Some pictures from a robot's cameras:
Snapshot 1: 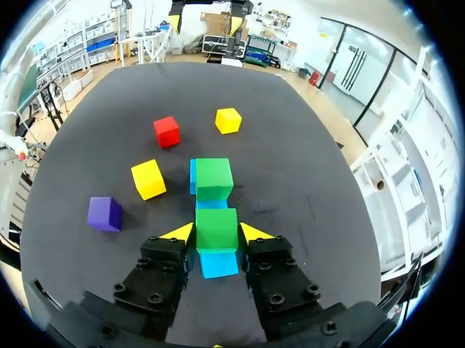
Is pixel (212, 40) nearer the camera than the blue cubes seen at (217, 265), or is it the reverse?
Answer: blue cubes seen at (217, 265)
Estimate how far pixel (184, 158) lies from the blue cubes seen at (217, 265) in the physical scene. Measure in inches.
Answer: 5.7
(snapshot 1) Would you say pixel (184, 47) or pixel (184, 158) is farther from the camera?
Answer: pixel (184, 47)
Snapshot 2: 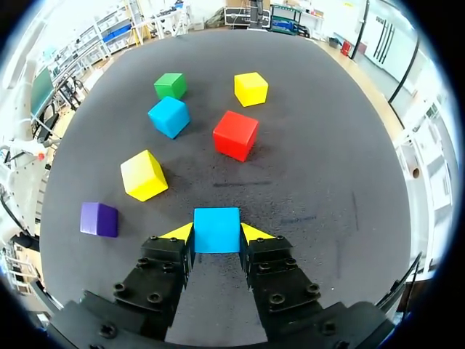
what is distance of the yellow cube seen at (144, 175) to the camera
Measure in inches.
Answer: 4.4
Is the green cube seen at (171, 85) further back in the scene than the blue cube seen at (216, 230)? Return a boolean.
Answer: true
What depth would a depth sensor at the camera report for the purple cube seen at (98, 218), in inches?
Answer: 3.8
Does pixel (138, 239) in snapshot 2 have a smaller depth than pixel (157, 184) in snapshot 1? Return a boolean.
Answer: true
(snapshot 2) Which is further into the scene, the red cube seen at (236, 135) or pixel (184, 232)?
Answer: red cube seen at (236, 135)
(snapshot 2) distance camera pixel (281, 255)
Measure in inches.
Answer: 2.5
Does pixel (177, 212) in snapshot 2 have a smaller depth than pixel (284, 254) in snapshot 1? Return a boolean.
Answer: false
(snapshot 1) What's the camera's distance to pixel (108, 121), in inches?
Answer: 8.2
